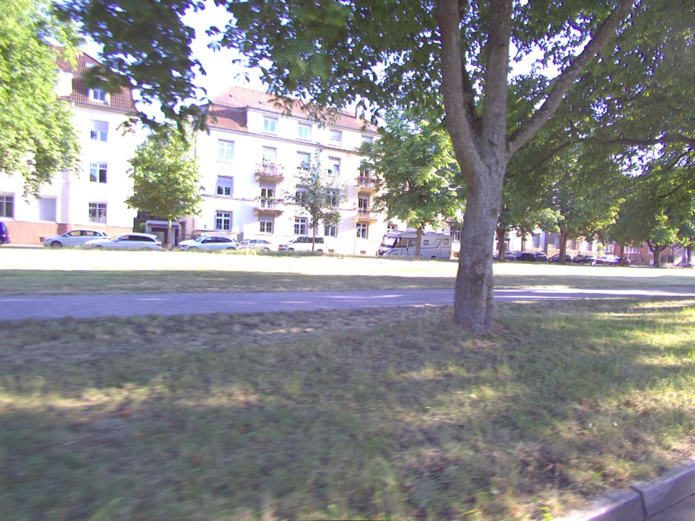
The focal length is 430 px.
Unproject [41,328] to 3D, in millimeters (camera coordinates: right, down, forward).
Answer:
(-3600, 762, 5040)

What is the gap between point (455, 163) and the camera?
594 centimetres

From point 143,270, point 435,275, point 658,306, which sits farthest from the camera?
point 435,275

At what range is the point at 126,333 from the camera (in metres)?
5.14

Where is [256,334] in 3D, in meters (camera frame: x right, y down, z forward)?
(-1.19, 0.93, 5.58)

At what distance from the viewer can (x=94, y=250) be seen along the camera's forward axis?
23.5 metres

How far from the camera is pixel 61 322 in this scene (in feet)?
17.4

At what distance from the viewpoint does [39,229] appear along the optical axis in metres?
34.6

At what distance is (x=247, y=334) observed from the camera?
5515 mm

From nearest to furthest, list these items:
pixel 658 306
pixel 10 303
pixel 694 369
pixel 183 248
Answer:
pixel 694 369
pixel 10 303
pixel 658 306
pixel 183 248

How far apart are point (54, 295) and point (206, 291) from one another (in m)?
2.60

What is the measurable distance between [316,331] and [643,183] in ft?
54.6

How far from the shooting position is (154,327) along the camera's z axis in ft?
18.1

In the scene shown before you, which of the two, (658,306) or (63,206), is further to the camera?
(63,206)

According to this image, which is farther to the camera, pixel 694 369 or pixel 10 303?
pixel 10 303

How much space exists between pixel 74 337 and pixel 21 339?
0.49 metres

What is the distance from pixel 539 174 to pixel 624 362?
6.31 metres

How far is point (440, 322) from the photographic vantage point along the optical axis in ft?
21.1

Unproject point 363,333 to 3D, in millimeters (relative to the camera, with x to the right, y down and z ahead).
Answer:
(216, 949, 5774)

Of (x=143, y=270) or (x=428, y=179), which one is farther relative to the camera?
(x=428, y=179)

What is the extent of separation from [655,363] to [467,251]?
2.68 m

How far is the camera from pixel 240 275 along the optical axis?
13.2 meters

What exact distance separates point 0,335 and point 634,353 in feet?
25.6
